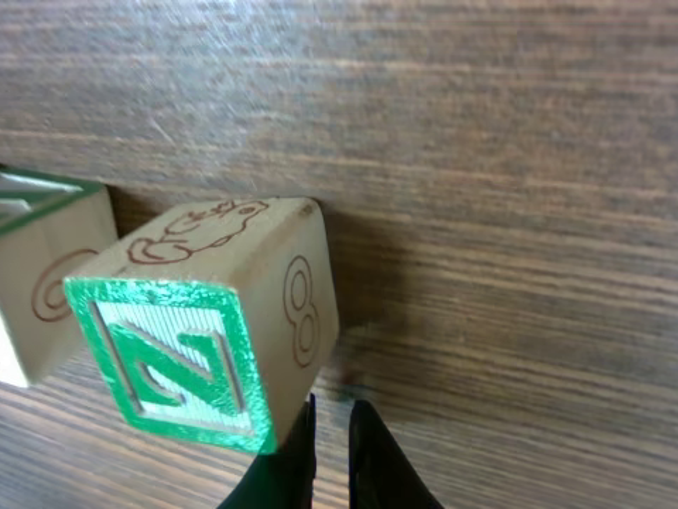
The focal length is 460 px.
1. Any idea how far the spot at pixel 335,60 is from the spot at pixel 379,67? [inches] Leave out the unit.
0.3
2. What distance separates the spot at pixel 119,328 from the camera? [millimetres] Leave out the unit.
66
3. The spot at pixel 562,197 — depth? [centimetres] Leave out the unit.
6.7
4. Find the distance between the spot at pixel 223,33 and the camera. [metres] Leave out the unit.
0.071
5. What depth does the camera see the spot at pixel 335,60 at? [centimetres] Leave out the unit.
6.8
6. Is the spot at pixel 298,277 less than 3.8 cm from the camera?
No
